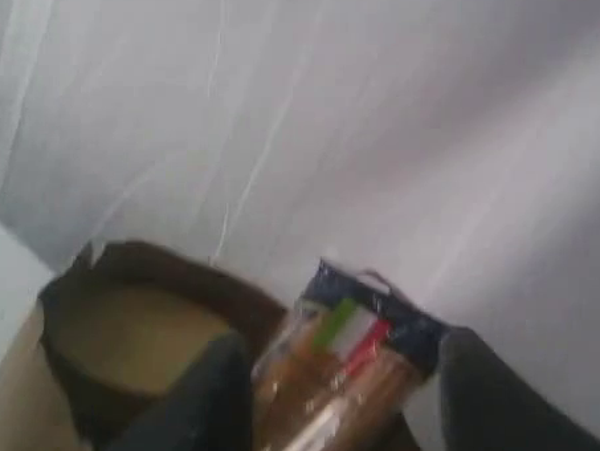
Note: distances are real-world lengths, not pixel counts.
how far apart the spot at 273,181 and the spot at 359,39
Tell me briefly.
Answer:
Roughly 6.2 in in a straight line.
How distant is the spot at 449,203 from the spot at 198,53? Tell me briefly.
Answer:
Looks like 11.4 in.
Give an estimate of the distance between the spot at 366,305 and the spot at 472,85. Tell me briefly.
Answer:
Somewhere around 10.1 in.
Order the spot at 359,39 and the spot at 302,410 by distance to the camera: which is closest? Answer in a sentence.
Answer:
The spot at 302,410 is nearer the lens.
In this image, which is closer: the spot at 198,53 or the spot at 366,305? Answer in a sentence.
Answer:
It looks like the spot at 366,305 is nearer.
